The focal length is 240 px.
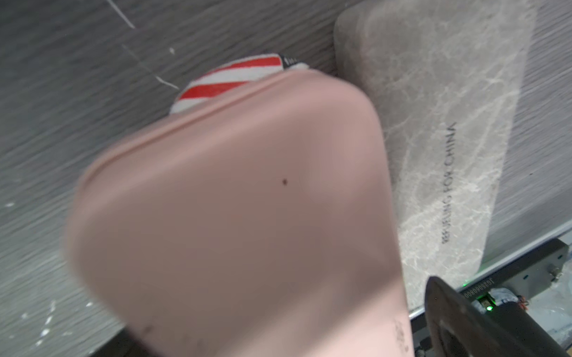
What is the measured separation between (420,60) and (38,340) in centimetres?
21.4

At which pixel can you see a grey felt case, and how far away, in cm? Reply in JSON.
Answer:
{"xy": [436, 120], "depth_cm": 8.3}

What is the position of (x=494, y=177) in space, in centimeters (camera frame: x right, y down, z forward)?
(9.9, 0.0, 10.5)

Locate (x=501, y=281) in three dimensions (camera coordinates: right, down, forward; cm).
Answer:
(20.2, 9.0, 21.2)

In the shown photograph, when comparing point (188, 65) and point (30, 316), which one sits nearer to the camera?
point (188, 65)

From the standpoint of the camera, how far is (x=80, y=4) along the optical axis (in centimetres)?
7.5

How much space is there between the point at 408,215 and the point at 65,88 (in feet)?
0.460

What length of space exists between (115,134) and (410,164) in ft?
0.380

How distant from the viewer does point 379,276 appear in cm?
7.4

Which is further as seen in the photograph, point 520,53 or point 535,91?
point 535,91

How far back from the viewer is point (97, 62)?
0.272 feet

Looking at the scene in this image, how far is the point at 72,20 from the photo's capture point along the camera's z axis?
76 mm

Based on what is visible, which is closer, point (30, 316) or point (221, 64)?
point (221, 64)

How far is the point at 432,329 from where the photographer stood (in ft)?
0.297

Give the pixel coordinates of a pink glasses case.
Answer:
(238,211)

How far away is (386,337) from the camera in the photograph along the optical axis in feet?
0.296

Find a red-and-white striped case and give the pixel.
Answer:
[230, 81]

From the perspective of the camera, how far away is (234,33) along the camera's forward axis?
0.086 meters

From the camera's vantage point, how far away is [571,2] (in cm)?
10.4

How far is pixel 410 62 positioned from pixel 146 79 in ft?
0.304
